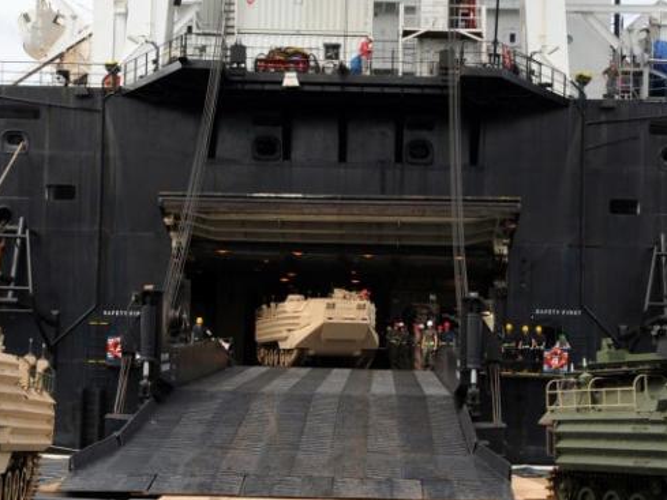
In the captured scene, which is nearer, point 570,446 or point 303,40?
point 570,446

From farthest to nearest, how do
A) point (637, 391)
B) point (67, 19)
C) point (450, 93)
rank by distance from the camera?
point (67, 19) > point (450, 93) > point (637, 391)

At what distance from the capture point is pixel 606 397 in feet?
55.8

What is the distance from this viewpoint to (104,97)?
30.9 metres

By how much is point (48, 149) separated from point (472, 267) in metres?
10.1

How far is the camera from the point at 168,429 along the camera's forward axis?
856 inches

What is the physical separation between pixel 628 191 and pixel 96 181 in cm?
1112

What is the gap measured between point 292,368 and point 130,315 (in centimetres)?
471

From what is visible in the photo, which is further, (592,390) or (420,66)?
(420,66)

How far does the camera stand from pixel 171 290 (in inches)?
1102

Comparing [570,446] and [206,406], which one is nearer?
[570,446]

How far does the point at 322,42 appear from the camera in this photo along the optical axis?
110ft

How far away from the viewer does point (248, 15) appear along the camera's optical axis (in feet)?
112

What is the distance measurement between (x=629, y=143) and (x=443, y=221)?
4.33 m

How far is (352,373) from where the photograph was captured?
30241 mm

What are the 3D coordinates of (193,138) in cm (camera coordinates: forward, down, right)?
(3084, -235, -295)

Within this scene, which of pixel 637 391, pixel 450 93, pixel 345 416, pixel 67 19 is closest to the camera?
pixel 637 391

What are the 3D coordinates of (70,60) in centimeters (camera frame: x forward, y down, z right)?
(3659, -472, -655)

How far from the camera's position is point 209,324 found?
40.9 meters

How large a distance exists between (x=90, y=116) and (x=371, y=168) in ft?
19.7

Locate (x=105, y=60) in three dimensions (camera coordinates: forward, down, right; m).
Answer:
(33.72, -4.35, -5.22)

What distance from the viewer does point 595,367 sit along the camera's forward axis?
1764cm

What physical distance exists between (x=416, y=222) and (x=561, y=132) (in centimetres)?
367
